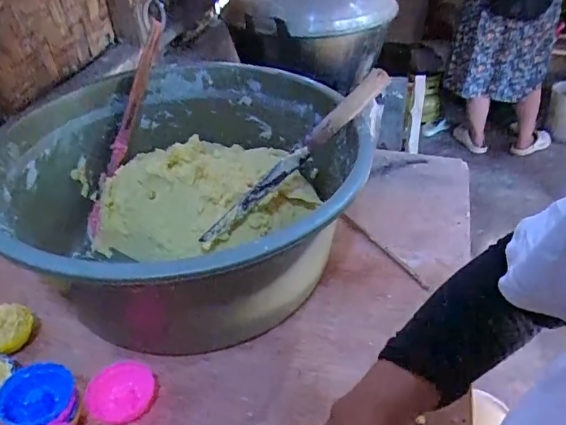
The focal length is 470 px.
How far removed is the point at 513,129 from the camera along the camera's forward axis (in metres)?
2.031

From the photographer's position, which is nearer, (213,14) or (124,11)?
(124,11)

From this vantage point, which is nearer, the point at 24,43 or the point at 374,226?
the point at 374,226

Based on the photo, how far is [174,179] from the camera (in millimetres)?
552

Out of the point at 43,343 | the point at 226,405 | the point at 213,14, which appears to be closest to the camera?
the point at 226,405

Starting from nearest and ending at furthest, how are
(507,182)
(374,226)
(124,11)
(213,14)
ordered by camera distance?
(374,226)
(124,11)
(213,14)
(507,182)

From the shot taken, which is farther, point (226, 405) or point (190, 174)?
point (190, 174)

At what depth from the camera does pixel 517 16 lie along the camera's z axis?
5.019 feet

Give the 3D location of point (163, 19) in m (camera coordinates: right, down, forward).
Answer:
(-0.302, -0.490, 1.204)

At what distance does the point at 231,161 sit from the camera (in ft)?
1.961

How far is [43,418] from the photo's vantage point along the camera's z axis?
0.399m

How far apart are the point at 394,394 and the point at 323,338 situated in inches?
6.13

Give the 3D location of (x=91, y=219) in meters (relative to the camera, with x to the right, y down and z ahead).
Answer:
(-0.254, 0.010, 0.622)

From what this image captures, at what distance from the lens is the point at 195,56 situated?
129.7 cm

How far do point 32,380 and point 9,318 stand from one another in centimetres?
10.3

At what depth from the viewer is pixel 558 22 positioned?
1624 millimetres

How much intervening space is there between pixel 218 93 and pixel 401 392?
0.469m

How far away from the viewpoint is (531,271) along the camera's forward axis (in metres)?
0.320

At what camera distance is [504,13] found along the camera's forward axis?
1510 mm

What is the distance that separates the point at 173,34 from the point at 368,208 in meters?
0.862

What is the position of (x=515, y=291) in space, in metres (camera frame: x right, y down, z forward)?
(0.167, 0.057, 0.332)

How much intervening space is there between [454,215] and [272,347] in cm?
31.3

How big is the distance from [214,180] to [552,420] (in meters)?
0.415
